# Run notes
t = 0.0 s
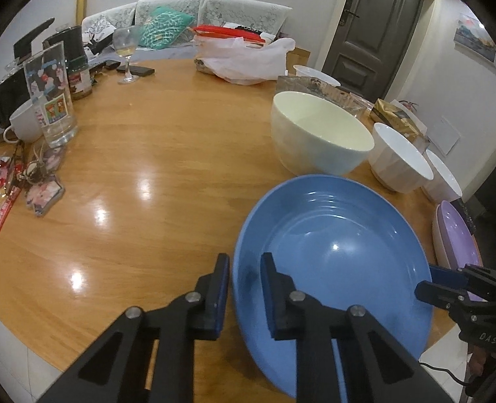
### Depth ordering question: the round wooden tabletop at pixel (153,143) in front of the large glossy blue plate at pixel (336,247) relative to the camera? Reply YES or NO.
NO.

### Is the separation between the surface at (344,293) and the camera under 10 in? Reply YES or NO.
YES.

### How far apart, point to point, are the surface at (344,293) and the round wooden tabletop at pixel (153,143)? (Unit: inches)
9.8

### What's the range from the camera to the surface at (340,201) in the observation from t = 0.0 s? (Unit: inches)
7.2

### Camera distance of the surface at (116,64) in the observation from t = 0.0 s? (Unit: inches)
15.4

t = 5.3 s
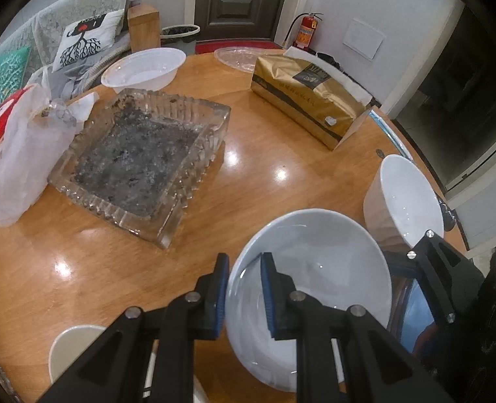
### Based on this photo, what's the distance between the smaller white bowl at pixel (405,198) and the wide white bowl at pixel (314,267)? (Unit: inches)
6.6

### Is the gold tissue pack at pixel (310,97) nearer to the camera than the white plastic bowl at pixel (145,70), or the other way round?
gold tissue pack

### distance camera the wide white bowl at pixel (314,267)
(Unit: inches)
5.9

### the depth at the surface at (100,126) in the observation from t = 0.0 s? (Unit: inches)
8.5

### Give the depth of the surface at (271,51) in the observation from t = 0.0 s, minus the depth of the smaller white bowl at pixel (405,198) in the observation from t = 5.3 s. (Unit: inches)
3.9

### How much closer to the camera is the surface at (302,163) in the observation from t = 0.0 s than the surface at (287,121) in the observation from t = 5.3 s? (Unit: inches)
3.0

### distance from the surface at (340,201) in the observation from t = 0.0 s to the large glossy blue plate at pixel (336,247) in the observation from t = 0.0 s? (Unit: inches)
1.8

